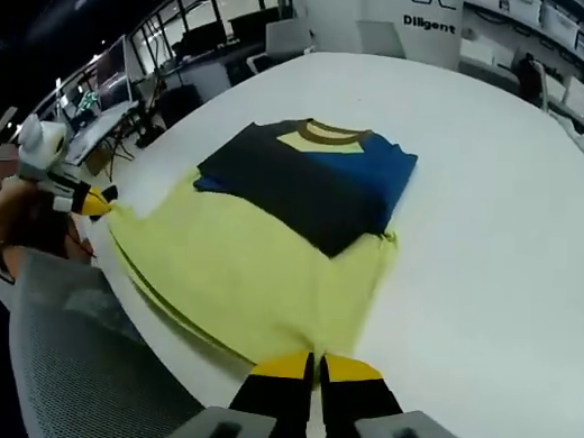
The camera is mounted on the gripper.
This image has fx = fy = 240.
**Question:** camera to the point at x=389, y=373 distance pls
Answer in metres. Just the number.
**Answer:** 0.16

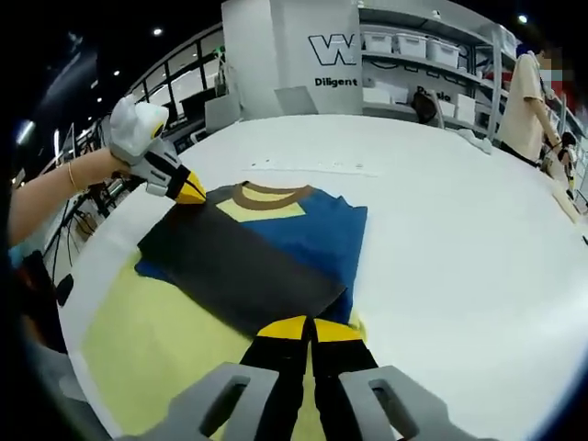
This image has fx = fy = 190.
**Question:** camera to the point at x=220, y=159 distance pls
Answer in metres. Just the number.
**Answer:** 0.48

